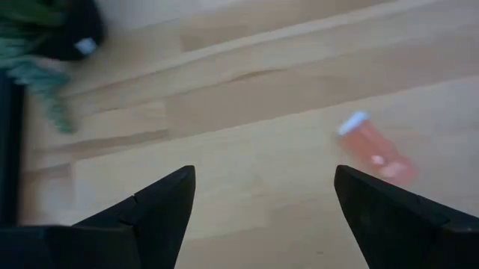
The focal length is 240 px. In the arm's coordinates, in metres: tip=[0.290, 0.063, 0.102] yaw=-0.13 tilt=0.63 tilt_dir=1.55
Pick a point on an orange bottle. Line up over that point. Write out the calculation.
Orange bottle: pixel (374, 149)
Where the gripper would land: (263, 192)
Offset right in the picture ≈ 0.098 m
Offset up in the picture ≈ 0.034 m
Picture right, in the arm's axes = (cos(yaw), sin(yaw)) = (cos(-0.13), sin(-0.13)) = (0.992, -0.130)
Picture up, in the arm's axes = (-sin(yaw), cos(yaw)) = (0.130, 0.992)
Move = offset right × picture right + offset up × picture up = 0.098 × (0.992, -0.130) + 0.034 × (0.130, 0.992) = (0.102, 0.021) m
Target = tip + move = (0.290, 0.063) + (0.102, 0.021) = (0.392, 0.084) m
Distance to move = √(0.102² + 0.021²) = 0.104 m
Lined up to begin with (within 0.02 m)? 0.104 ≥ 0.02, so no
